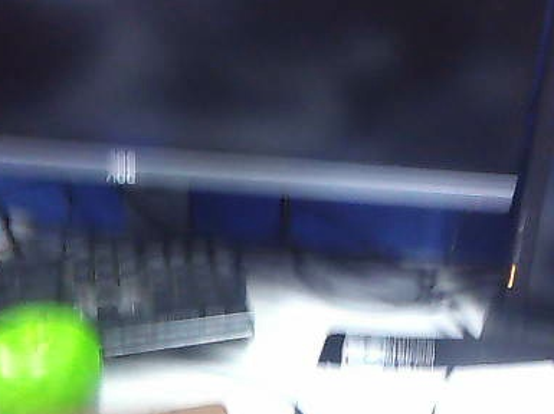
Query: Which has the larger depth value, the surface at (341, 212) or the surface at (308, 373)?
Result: The surface at (341, 212)
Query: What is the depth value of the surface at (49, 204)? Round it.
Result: 68 cm
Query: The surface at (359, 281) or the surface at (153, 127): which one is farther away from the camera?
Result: The surface at (359, 281)
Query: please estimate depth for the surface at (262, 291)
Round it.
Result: 64 cm
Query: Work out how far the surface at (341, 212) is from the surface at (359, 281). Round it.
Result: 7 cm
